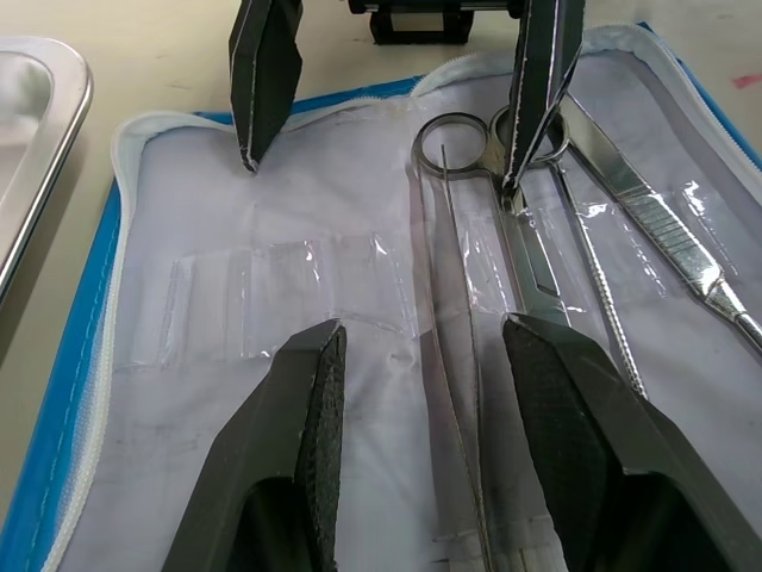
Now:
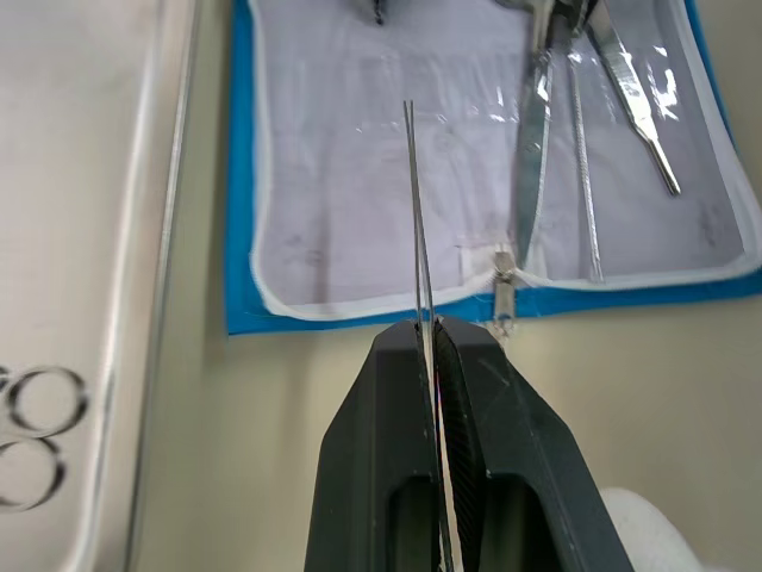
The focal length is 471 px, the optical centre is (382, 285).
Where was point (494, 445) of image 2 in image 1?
on the gripper
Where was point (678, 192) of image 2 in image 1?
out of view
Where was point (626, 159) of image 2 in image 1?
[705, 356]
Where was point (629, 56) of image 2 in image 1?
[660, 196]
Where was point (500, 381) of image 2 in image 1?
on the gripper
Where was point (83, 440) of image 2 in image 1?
out of view
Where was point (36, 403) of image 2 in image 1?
out of view
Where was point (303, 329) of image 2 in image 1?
out of view
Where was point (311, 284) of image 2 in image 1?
out of view
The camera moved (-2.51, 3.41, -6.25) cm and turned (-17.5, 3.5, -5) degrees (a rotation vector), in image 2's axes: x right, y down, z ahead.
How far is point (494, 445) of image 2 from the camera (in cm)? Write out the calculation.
Same point in image 1: it moves with the camera, so can't triangulate
Depth by eye ≈ 6.1 cm
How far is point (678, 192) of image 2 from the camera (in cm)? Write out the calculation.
Same point in image 1: out of view, so can't triangulate
Depth by eye ≈ 15.8 cm
